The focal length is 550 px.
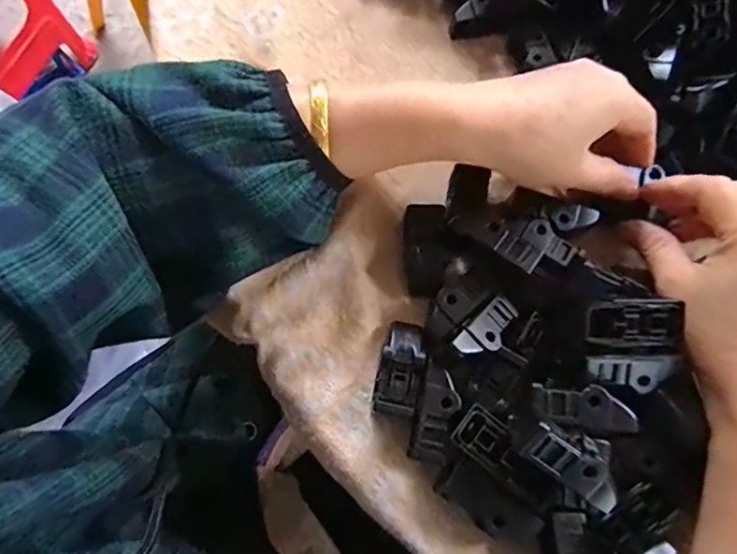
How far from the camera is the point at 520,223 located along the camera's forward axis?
300 mm

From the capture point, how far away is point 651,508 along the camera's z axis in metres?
0.268

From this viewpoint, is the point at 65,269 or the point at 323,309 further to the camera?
the point at 323,309

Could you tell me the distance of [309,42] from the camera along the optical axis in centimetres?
34.3

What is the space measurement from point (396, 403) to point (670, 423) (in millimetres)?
130

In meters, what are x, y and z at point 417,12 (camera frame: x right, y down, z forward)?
(0.033, -0.178, 0.361)

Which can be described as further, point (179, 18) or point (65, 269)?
point (179, 18)

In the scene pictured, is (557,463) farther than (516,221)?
No

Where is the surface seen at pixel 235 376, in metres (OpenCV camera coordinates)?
(-0.120, 0.089, 0.490)

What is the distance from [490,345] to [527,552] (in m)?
0.100

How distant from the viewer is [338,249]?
0.304m

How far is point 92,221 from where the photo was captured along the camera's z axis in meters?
0.232

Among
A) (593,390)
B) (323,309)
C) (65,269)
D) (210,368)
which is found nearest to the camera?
(65,269)

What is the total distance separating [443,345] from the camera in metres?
0.280

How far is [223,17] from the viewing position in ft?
1.128

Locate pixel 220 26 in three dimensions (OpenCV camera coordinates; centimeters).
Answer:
(-9.6, -16.1, 34.1)

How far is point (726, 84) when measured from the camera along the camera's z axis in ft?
1.042

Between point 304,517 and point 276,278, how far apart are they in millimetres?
227

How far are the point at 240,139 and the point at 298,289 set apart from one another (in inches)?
3.53

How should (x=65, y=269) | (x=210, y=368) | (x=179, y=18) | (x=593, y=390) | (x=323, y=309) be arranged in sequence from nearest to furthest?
(x=65, y=269) < (x=593, y=390) < (x=323, y=309) < (x=179, y=18) < (x=210, y=368)

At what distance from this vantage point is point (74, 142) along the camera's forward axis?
23.7 centimetres

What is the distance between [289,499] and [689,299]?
0.313m

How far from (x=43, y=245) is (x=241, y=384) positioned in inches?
11.40
